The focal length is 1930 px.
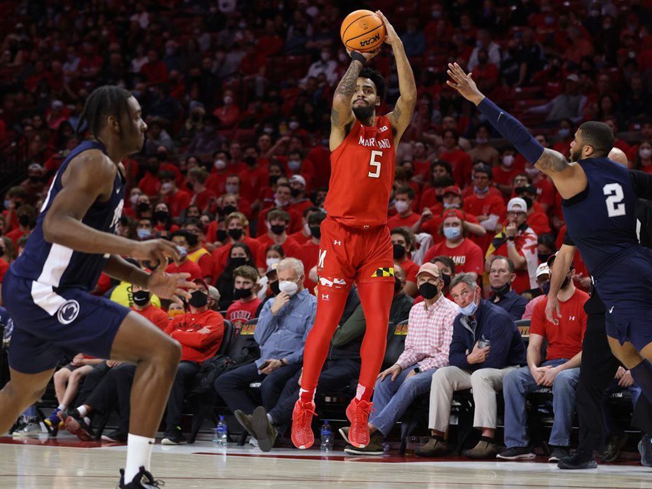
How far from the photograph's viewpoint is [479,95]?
1262 cm

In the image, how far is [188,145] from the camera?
1435 inches

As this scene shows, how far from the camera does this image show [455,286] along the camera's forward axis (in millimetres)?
17655

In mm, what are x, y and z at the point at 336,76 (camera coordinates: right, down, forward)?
(205, -3125, 35937)

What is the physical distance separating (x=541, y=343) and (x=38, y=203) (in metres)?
16.0

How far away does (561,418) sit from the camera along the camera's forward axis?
16.0 meters

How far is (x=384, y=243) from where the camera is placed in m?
13.6

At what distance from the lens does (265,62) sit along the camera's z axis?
129 ft

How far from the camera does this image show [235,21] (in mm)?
42159

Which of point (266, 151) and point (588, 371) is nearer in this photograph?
point (588, 371)

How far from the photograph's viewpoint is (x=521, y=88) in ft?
107

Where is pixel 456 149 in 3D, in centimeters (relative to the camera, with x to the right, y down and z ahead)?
(190, -138, 2809)

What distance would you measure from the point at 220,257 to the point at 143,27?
2071 cm

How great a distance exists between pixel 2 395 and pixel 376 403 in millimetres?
9143

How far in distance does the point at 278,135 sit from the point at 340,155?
69.3 feet

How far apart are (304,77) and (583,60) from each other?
9032 millimetres

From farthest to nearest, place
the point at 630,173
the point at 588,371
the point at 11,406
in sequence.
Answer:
the point at 588,371 > the point at 630,173 > the point at 11,406

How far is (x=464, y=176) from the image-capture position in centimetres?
2773

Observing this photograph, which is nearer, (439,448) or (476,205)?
(439,448)

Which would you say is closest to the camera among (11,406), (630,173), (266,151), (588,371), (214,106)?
(11,406)

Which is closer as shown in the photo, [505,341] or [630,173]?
[630,173]

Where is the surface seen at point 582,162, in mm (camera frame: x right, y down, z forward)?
(1678, -535, 12638)

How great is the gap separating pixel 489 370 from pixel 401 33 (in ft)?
71.0
